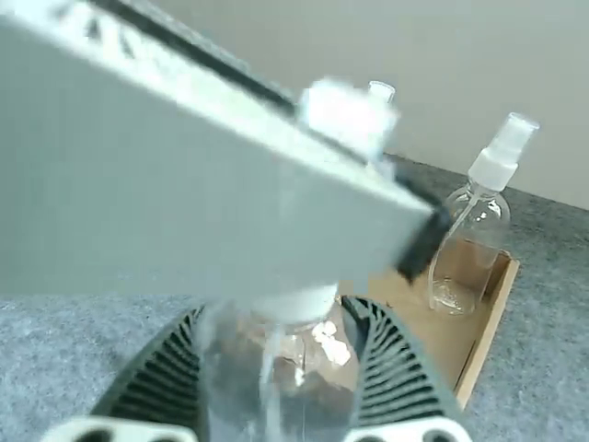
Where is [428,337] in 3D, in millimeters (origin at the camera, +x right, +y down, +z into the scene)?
(85, 80, 287)

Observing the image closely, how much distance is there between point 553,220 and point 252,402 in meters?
0.399

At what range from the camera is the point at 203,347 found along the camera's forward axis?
0.328 feet

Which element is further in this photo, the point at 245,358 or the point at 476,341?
the point at 476,341

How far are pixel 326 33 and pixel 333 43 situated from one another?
1.4 cm

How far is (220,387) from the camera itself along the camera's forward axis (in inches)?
3.86

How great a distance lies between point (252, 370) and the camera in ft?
0.325

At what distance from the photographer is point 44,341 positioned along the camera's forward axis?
279 mm

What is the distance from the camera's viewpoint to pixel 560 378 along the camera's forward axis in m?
0.263

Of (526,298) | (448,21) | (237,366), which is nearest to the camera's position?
(237,366)

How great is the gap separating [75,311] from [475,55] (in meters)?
0.415

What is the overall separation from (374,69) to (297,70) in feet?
0.344

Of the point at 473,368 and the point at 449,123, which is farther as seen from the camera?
the point at 449,123

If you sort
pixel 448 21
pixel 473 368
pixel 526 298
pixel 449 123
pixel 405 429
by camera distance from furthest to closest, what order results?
pixel 449 123 → pixel 448 21 → pixel 526 298 → pixel 473 368 → pixel 405 429

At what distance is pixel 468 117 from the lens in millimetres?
437

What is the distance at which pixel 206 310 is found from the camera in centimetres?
10.7

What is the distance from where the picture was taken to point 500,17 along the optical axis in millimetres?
378

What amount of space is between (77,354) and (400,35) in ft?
1.339

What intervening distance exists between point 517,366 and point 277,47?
43.8 centimetres

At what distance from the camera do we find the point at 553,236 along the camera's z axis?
0.382 metres

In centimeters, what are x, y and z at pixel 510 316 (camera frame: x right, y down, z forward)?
(15.0, 6.9, 30.5)

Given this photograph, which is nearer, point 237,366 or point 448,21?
point 237,366

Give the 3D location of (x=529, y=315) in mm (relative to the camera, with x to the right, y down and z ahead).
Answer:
(165, 69, 306)
